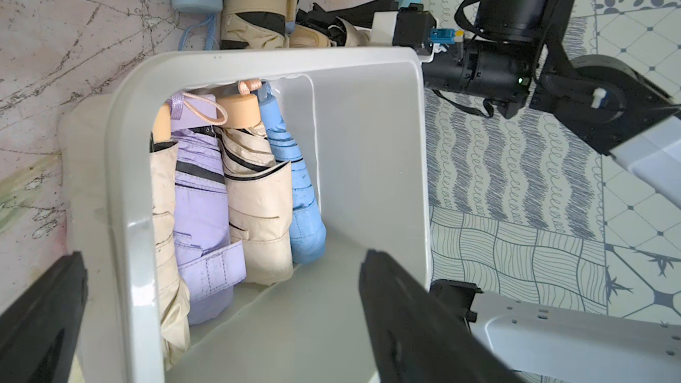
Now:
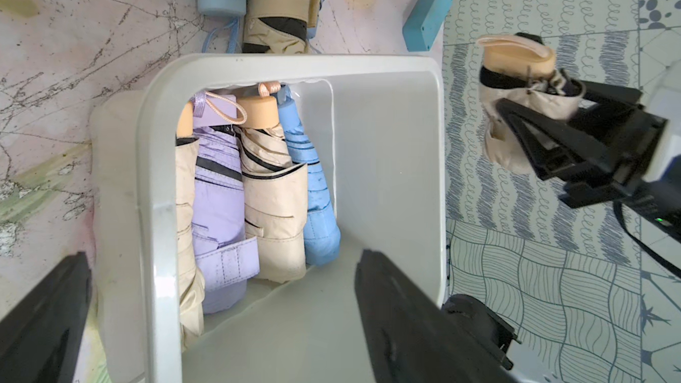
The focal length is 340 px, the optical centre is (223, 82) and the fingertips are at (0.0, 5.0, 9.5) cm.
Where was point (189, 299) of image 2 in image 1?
[173, 314]
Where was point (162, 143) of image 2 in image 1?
[137, 149]
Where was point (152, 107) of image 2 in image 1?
[123, 111]
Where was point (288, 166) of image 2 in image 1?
[272, 165]
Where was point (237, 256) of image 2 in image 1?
[222, 262]
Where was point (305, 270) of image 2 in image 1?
[292, 270]
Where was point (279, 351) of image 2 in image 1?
[270, 357]
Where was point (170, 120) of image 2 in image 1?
[144, 124]
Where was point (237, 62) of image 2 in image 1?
[215, 59]
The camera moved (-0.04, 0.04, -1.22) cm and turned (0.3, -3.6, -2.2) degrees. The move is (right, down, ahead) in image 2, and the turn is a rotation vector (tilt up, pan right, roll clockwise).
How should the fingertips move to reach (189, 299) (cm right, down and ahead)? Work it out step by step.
Match in image 1: (173, 314)
Lens distortion: small, but non-square pixels can throw off triangulation
Depth by eye ≈ 23.1 cm
Right of the camera ≈ -2.3 cm
Down from the camera ≈ 13.9 cm
From the fingertips = (right, down, depth) − fingertips = (-2.3, 13.9, 23.1) − (0.0, 5.0, 9.5) = (-2.3, 8.9, 13.6) cm
Is that point where the fingertips would close? no
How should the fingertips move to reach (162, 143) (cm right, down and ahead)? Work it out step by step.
Match in image 1: (137, 149)
Lens distortion: small
Corrected for the turn = (137, 149) rotated by (-0.3, 3.6, 2.2) degrees = (157, 147)
Parallax in x = 157 − 162 = -5 px, too small to triangulate
Depth by eye ≈ 12.8 cm
Right of the camera = (x − centre x) × depth / focal length = (162 − 223) × 12.8 / 340 = -2.3 cm
Down from the camera = (y − centre y) × depth / focal length = (143 − 82) × 12.8 / 340 = 2.3 cm
From the fingertips = (right, down, depth) − fingertips = (-2.3, 2.3, 12.8) − (0.0, 5.0, 9.5) = (-2.3, -2.7, 3.3) cm
Is that point where the fingertips would close? no
